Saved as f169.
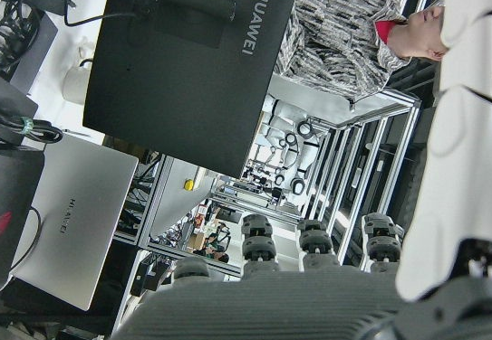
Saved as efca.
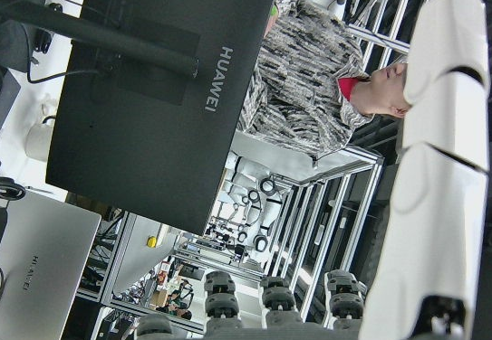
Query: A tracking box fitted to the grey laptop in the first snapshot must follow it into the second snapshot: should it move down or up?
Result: Down.
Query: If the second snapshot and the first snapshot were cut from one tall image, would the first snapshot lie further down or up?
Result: Down.
